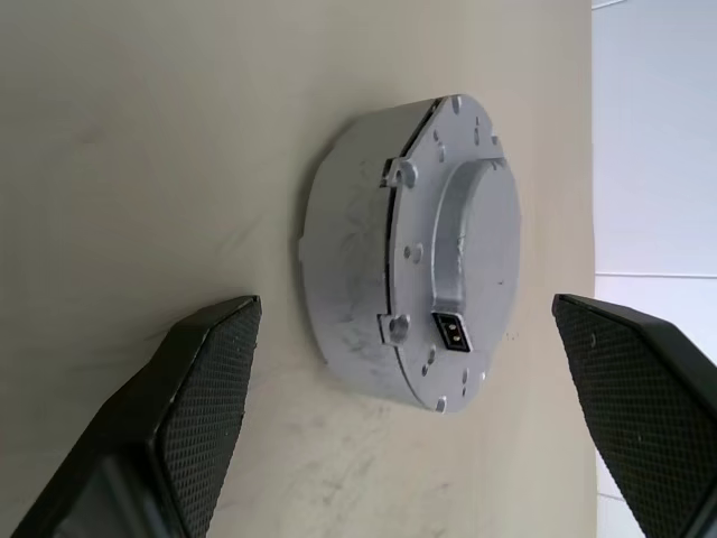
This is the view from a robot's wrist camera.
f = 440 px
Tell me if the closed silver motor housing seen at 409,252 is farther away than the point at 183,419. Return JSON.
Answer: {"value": true}
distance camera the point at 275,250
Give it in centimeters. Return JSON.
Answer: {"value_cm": 11.1}
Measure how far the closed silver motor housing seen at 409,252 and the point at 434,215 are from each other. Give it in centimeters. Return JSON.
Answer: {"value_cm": 1.5}
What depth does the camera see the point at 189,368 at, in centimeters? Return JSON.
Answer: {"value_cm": 6.6}
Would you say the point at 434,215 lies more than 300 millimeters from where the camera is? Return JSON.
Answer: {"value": false}
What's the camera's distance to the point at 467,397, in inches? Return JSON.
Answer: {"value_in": 5.5}
